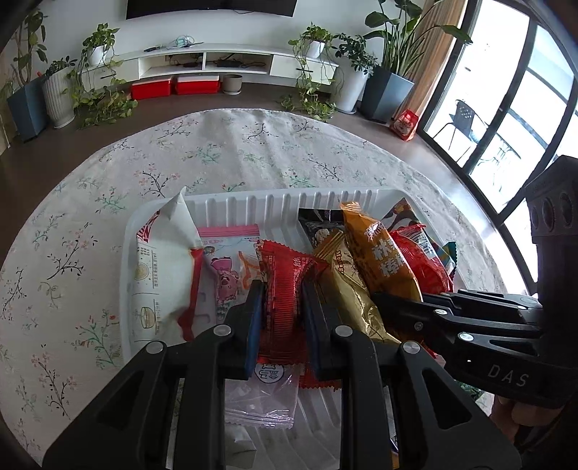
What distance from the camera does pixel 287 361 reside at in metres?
0.11

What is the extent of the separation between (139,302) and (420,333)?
14.9 cm

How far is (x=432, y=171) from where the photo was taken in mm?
1539

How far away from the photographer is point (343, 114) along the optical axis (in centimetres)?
172.7

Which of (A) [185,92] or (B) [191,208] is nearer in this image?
(B) [191,208]

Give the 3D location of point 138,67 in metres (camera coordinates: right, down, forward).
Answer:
(-1.019, -1.166, 1.011)

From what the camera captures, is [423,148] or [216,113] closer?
[216,113]

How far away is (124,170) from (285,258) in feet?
0.70

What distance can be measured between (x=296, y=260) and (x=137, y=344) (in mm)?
97

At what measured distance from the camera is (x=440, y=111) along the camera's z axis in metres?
1.79

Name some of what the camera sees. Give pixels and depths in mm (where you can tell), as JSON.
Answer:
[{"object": "red crinkle-sealed foil snack packet", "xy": [285, 286], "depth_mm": 114}, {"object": "clear plastic sachet", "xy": [262, 401]}, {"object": "pink-topped sachet", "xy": [228, 260], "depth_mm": 142}, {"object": "white ribbed plastic tray", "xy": [253, 204], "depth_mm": 174}, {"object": "white low cabinet", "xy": [217, 63], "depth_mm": 1326}]

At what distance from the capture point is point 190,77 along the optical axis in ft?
4.32

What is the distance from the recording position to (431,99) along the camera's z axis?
5.599 feet

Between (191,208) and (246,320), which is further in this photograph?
(191,208)

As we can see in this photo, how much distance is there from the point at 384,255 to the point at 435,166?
2096mm

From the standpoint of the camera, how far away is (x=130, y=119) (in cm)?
110.9

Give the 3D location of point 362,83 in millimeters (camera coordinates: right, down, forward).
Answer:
(687, -1263, 1506)

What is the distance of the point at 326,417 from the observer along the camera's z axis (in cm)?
10.6
